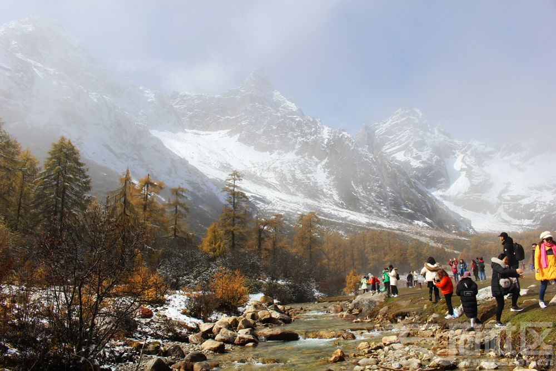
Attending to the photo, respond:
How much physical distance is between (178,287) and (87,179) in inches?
796

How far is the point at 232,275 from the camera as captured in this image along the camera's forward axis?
2731cm

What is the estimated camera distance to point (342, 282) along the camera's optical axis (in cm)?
5281

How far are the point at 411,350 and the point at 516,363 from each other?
11.0 ft

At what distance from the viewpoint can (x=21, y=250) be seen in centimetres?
913

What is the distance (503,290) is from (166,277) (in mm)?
24930

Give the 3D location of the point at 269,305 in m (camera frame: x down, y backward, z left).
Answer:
(10.70, -30.52, 0.77)

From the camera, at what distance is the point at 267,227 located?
56.7 m

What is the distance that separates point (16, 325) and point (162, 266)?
2541 centimetres

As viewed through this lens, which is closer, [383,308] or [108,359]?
[108,359]

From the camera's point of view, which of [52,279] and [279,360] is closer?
[52,279]

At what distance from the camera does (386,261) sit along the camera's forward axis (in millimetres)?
79500

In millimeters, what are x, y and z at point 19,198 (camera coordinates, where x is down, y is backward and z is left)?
(1281, -32719, 24849)

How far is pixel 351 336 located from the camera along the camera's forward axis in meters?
14.7

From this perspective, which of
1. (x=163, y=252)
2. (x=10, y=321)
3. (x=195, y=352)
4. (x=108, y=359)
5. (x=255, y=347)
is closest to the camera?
(x=10, y=321)

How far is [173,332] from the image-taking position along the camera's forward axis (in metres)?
14.5

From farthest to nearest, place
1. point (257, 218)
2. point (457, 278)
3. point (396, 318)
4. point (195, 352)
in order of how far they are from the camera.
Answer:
point (257, 218), point (457, 278), point (396, 318), point (195, 352)

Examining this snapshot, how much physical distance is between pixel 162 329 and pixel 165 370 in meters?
4.99

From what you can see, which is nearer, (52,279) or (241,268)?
(52,279)

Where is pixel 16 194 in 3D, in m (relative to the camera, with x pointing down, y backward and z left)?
(0.86, -32.81, 25.13)

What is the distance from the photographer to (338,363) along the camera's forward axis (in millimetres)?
10625

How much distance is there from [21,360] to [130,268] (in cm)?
285

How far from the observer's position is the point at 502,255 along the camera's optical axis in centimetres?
1060
